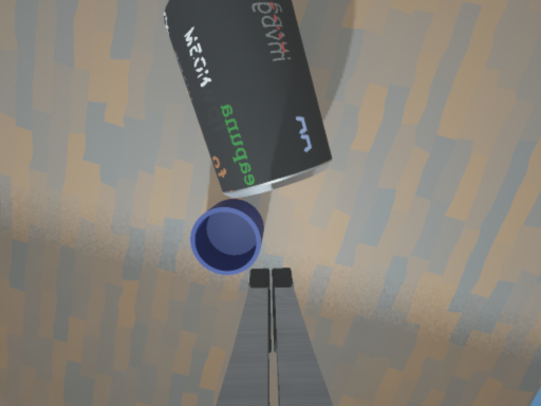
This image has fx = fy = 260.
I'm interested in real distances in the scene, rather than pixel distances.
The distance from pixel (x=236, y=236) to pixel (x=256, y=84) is 12 cm.
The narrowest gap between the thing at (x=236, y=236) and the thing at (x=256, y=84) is 1 cm.
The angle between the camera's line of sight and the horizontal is 78 degrees.
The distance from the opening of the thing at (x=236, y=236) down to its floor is 3 cm.
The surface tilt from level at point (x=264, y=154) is 2 degrees.
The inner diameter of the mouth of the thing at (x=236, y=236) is 4 cm.
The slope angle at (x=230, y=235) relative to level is 0 degrees.
